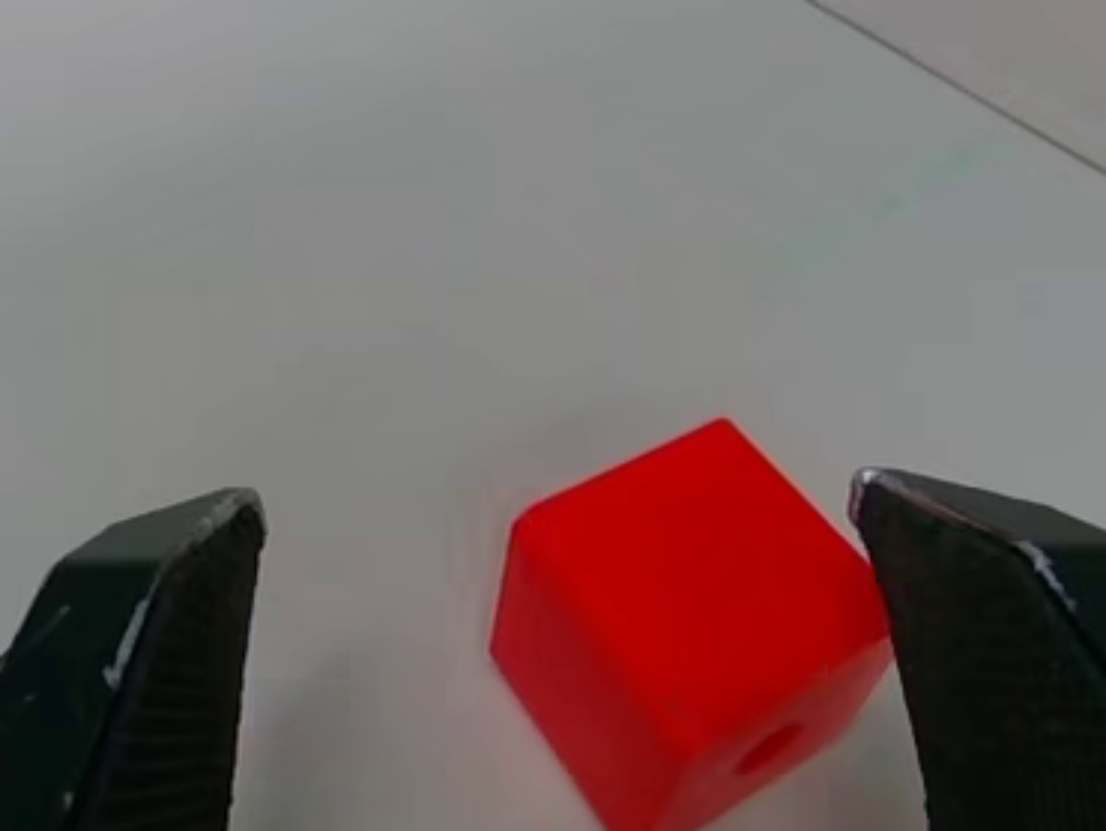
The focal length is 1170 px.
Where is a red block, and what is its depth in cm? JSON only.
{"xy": [703, 620], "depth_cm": 10.0}
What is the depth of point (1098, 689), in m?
0.065
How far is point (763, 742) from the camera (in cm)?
10.2
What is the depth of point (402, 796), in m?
0.117
